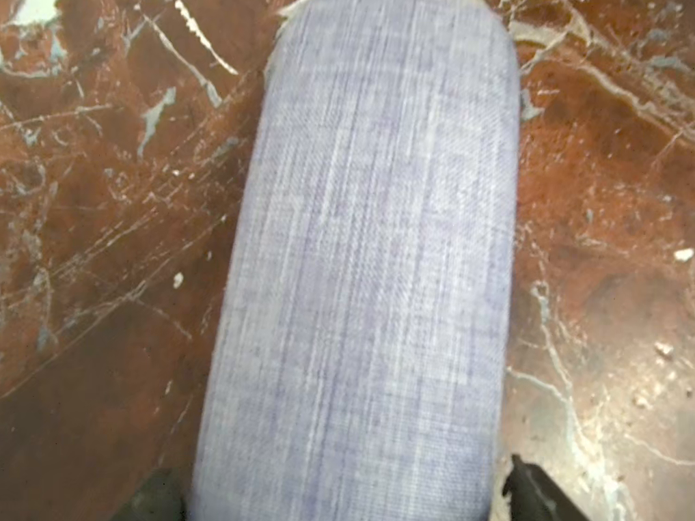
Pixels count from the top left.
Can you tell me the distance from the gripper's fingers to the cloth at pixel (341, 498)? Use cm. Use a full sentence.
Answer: Right now, the cloth at pixel (341, 498) is 1.7 cm from the gripper tips.
